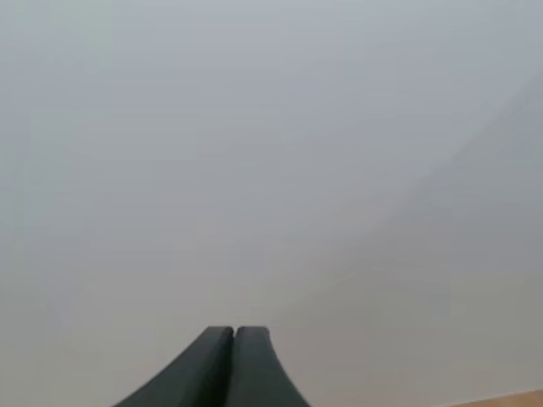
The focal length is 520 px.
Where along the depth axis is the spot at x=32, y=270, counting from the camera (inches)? 19.5 inches
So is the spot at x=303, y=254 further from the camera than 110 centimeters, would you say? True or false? False
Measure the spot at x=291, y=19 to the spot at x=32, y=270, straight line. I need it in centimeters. 33.9 centimeters
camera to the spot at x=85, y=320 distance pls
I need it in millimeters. 512 millimeters
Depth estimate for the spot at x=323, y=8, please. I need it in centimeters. 46.7 centimeters
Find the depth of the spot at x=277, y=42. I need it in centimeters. 46.9 centimeters
